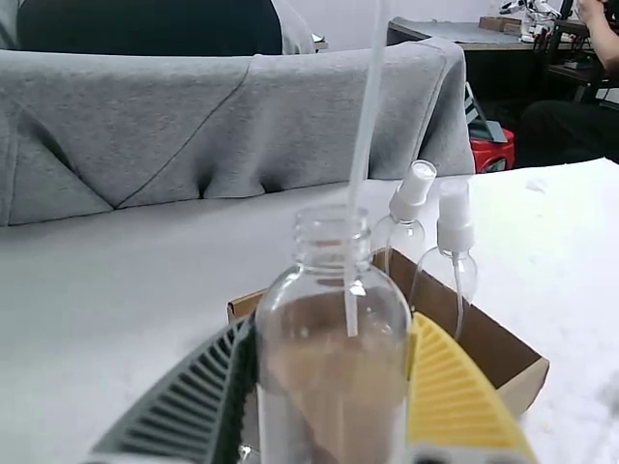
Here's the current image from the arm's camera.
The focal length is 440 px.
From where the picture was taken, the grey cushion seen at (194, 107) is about 14.0 in away.
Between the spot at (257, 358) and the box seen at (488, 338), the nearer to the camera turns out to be the spot at (257, 358).
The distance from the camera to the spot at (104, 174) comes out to 15.8 in.
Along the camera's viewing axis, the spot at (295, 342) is 4.5 in out.
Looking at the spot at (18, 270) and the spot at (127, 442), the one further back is the spot at (18, 270).
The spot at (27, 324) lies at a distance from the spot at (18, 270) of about 3.2 in.
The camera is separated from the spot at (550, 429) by 11.4 in.
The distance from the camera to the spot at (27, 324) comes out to 14.2 in.
